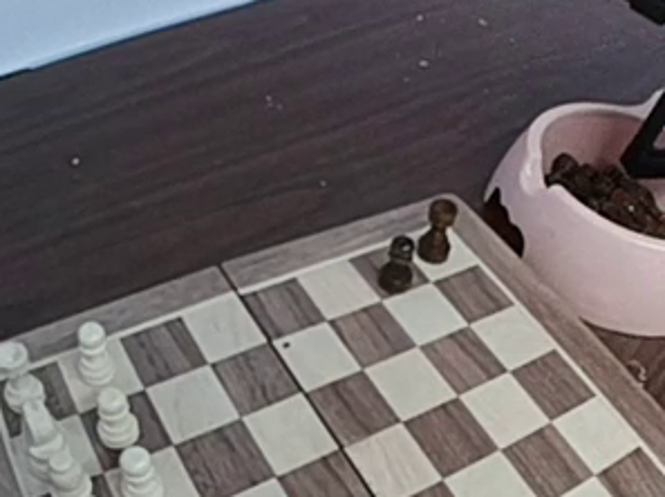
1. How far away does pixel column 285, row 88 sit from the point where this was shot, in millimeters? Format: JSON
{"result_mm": 534}
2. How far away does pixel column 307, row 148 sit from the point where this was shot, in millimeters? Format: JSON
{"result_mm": 480}
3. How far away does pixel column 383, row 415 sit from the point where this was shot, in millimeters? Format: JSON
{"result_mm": 304}
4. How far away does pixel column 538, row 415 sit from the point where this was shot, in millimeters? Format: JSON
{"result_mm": 312}
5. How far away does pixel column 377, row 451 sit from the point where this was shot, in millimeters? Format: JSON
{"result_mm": 291}
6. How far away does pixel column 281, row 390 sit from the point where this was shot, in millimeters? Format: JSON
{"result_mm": 308}
